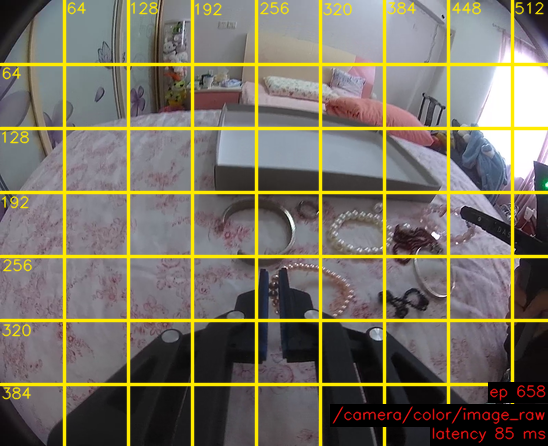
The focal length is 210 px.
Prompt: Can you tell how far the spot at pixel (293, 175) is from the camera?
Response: approx. 0.200 meters

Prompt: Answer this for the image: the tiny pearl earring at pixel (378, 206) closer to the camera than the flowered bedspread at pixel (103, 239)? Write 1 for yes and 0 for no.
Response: 0

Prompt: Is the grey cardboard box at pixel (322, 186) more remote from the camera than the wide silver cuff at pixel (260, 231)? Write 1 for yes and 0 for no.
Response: 1

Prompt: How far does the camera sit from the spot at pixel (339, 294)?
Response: approx. 0.154 meters

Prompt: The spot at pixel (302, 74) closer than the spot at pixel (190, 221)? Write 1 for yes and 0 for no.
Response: 0

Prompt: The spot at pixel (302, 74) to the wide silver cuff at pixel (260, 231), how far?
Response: approx. 2.226 meters

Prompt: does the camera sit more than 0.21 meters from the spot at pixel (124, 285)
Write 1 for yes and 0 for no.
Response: 0

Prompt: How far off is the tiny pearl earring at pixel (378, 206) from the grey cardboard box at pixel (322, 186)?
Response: approx. 0.076 meters

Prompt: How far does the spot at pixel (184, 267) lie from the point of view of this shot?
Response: approx. 0.149 meters

